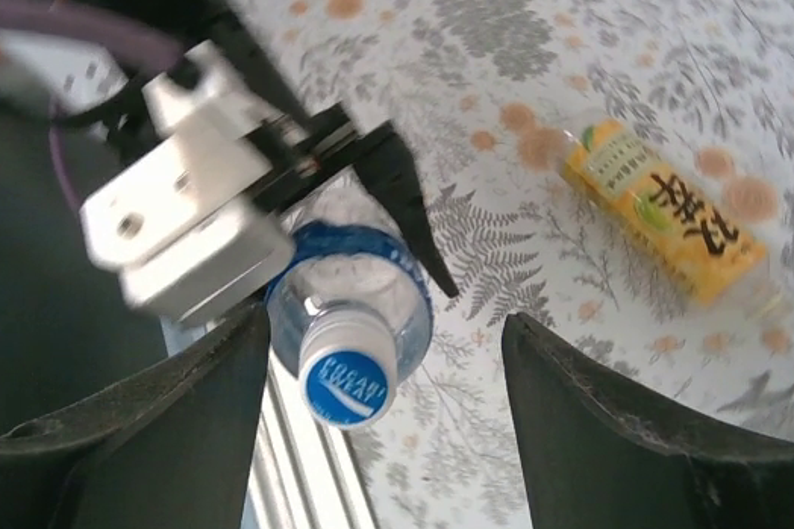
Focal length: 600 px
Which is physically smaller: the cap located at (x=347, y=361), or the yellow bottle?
The cap.

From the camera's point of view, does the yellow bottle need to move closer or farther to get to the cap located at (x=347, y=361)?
Closer.

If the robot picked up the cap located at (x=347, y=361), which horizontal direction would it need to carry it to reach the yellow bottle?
Right.

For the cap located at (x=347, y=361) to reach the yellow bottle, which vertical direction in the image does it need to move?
Up.

